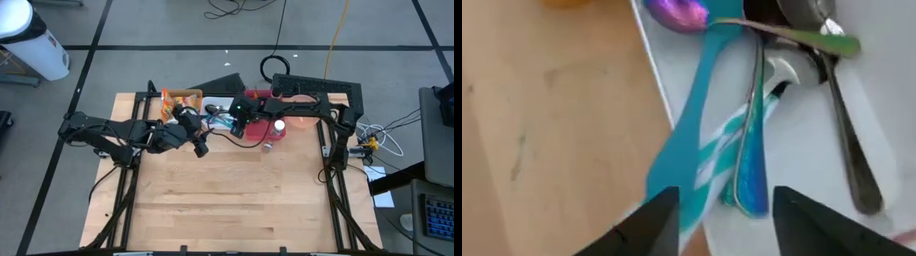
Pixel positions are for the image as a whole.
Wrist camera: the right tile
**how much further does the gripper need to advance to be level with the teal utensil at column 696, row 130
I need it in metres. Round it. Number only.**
0.05

